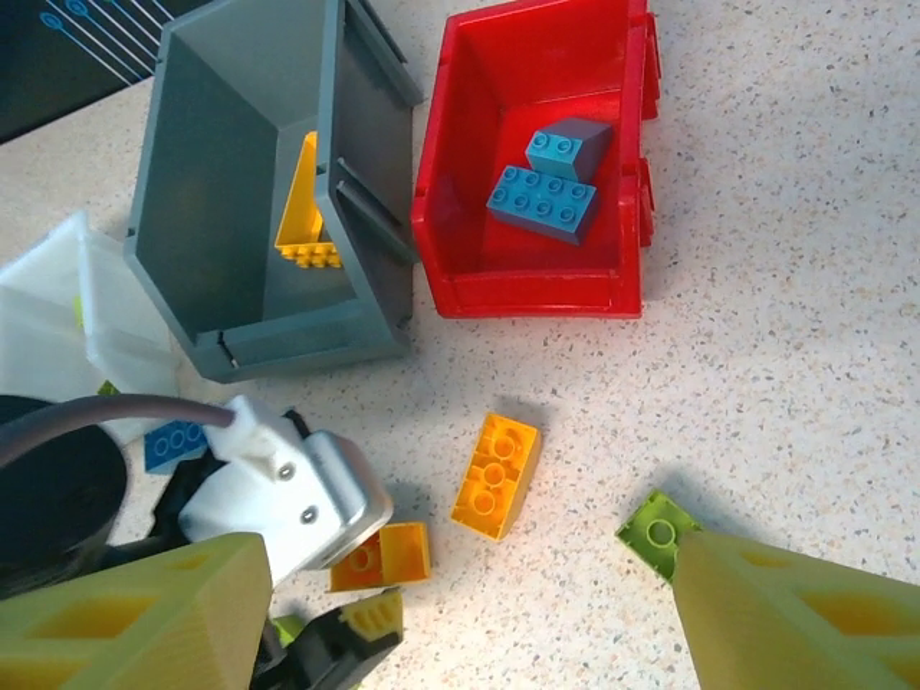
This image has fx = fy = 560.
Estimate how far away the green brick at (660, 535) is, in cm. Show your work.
Physical size ~ 3.0 cm
Endpoints: (642, 558), (682, 511)
Size in the image = sqrt((682 - 642)**2 + (558 - 511)**2) = 62 px
Depth = focal length * physical size / size in the image = 560 * 3.0 / 62 = 27.1 cm
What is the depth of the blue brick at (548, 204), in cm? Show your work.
Physical size ~ 6.6 cm
Endpoints: (494, 187), (593, 218)
Size in the image = sqrt((593 - 494)**2 + (218 - 187)**2) = 104 px
Depth = focal length * physical size / size in the image = 560 * 6.6 / 104 = 35.5 cm
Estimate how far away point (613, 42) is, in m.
0.332
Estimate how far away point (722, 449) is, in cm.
29.0
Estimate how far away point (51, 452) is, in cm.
15.4
